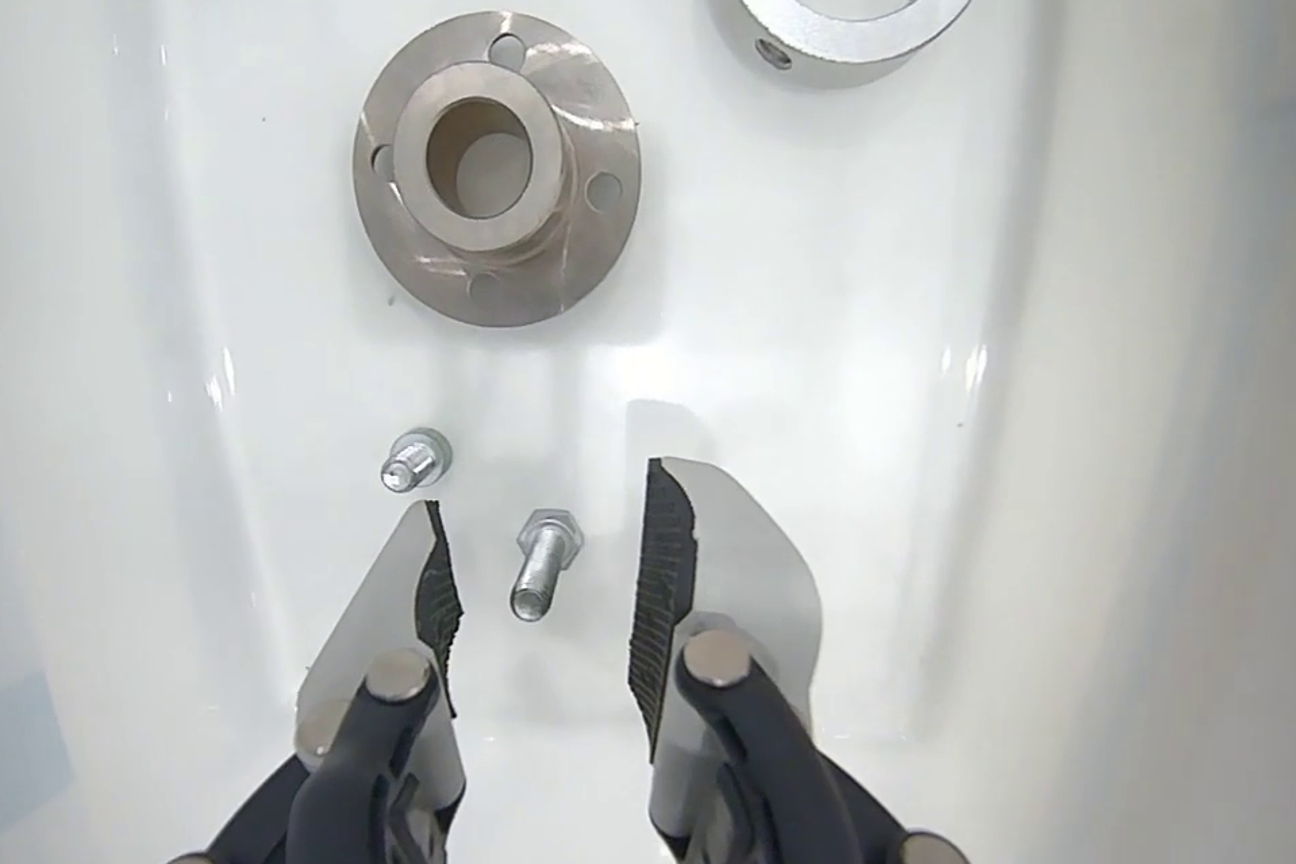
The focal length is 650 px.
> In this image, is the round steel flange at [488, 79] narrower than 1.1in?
No
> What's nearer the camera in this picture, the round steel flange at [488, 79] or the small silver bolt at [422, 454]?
round steel flange
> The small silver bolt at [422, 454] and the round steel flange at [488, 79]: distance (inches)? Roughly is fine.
3
